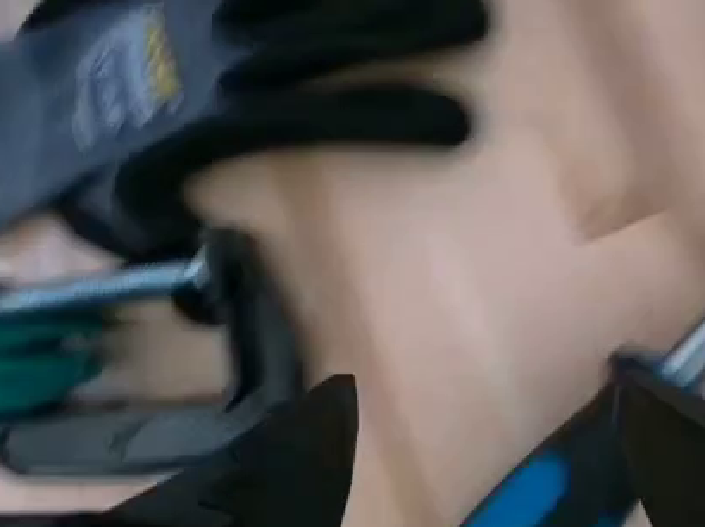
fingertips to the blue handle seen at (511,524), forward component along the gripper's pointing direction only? 1.9 centimetres
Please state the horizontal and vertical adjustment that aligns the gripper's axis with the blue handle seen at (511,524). right: 1.0 centimetres, down: 4.8 centimetres
